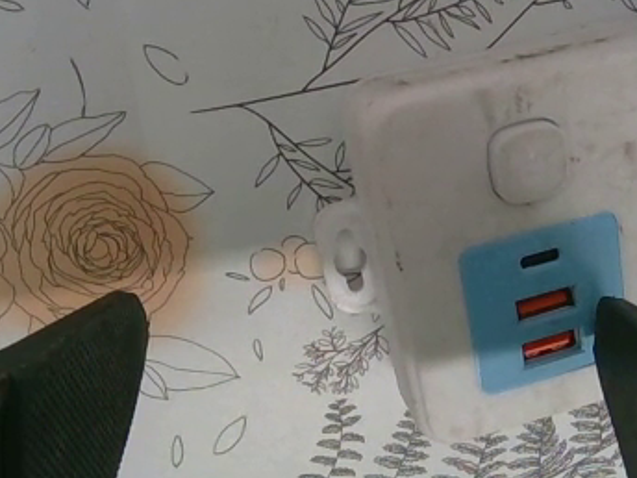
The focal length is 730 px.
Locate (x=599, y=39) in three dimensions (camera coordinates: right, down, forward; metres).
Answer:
(0.054, -0.038, 0.134)

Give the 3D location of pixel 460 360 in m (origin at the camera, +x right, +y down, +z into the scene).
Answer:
(0.029, 0.025, 0.149)

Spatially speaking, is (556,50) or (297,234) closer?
(556,50)

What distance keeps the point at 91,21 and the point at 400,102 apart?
66 millimetres

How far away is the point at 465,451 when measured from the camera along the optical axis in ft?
0.64

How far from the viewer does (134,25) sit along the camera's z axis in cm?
14.9

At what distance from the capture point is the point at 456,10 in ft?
0.51

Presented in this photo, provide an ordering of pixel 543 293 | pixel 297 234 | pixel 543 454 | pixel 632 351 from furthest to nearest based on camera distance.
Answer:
pixel 543 454, pixel 297 234, pixel 543 293, pixel 632 351

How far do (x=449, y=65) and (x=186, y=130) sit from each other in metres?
0.06

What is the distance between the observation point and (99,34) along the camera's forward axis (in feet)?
0.49

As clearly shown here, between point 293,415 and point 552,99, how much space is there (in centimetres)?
10.0

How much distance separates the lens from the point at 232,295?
0.561 feet

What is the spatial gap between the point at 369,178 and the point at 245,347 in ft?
0.20

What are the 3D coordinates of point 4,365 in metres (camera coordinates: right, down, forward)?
(-0.044, 0.018, 0.104)

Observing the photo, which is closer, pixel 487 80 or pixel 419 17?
pixel 487 80

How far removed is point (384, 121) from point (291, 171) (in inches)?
1.47

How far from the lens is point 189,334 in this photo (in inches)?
6.81

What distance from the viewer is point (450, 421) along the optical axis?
0.15 metres

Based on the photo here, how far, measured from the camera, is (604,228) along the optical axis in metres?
0.14

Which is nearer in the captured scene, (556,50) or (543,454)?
(556,50)

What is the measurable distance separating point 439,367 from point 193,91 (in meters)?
0.08

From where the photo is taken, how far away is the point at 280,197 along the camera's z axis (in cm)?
16.5

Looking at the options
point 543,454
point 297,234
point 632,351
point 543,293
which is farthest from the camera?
point 543,454
